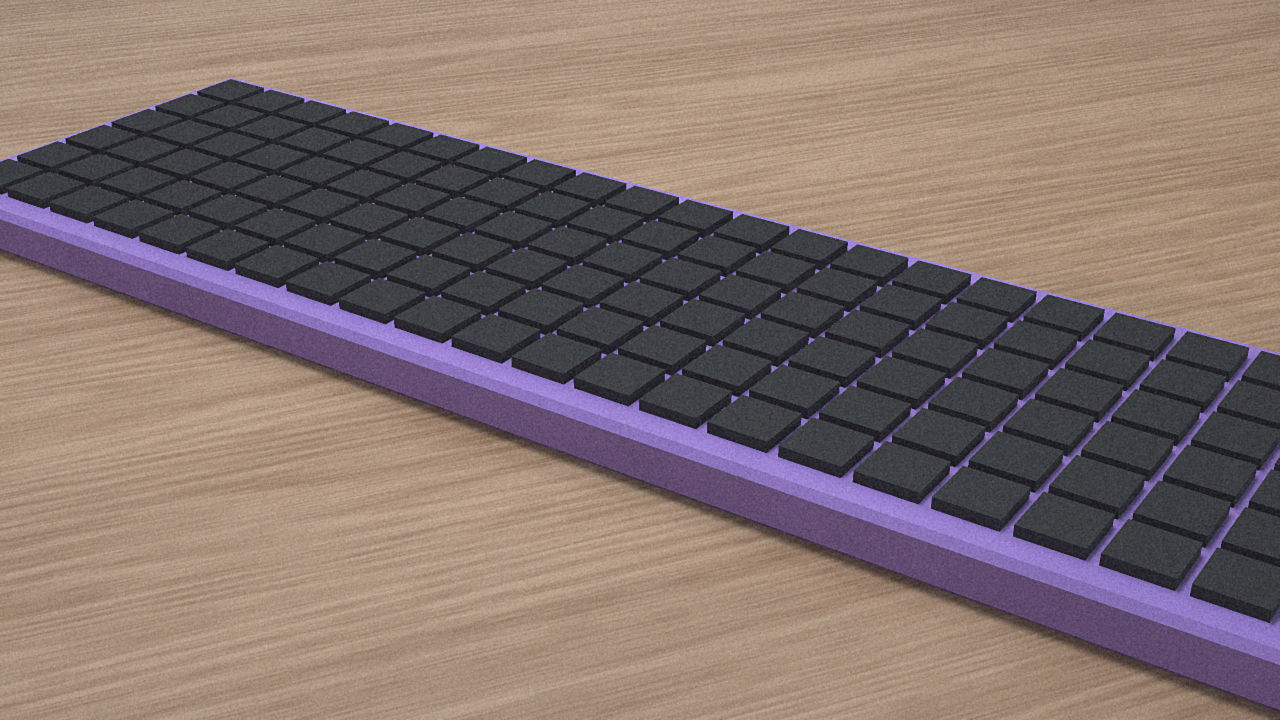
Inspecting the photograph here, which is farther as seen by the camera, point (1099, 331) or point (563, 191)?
point (563, 191)

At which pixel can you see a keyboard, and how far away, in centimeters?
(713,359), 43.7 centimeters

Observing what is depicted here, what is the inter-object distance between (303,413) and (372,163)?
0.133m

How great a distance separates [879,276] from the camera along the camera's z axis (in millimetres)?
481

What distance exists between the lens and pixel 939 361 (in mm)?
437

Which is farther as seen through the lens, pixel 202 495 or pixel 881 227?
pixel 881 227

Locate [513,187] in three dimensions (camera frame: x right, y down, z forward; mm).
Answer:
(-38, -52, 535)

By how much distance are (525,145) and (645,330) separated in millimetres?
182

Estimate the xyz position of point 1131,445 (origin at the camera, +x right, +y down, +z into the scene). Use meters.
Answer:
(0.112, 0.019, 0.402)

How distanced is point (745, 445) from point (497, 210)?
0.146 m

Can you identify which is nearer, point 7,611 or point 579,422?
point 7,611

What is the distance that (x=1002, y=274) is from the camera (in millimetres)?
524

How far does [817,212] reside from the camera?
0.564m

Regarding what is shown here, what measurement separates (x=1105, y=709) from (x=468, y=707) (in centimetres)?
12.4

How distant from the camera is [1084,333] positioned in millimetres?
455

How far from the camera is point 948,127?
0.636 meters

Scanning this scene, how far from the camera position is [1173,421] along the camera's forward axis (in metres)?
0.412

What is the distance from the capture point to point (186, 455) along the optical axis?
1.396 feet
